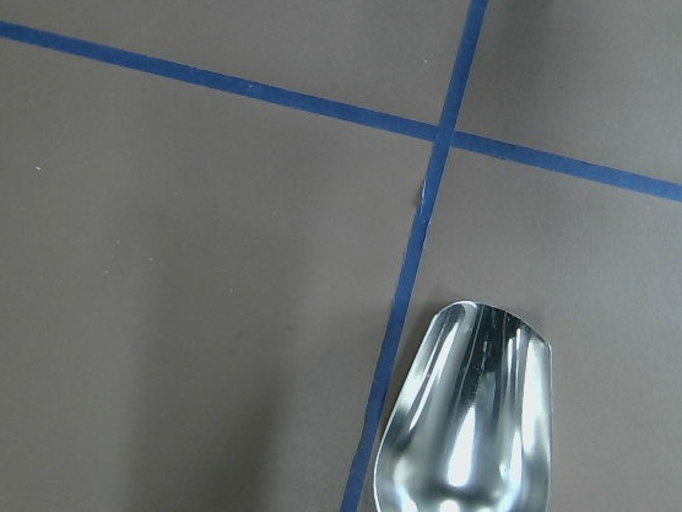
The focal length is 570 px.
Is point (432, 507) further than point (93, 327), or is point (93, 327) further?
point (93, 327)

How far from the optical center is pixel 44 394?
0.354 m

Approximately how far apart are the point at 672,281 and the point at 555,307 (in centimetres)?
7.3

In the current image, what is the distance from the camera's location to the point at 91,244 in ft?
1.155

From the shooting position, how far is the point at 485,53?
0.349m

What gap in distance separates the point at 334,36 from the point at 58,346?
25.9cm

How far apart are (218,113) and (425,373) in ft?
0.665

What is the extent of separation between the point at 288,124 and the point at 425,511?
0.244 m

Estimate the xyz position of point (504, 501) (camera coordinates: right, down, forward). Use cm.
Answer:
(9.3, 14.0, 32.6)

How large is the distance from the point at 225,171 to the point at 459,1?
0.178m

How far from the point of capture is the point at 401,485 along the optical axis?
33.4 centimetres

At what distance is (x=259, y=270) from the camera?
1.155 feet

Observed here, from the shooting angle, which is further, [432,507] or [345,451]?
[345,451]

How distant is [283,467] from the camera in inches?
13.93

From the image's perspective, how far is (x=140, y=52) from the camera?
35.0 centimetres

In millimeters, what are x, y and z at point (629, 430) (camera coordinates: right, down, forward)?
(178, 107, 353)

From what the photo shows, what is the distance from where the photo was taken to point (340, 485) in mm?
354

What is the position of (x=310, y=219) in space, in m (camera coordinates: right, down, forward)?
(-0.019, -0.023, 0.351)

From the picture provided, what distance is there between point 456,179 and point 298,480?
21.1 centimetres

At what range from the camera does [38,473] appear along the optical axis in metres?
0.355
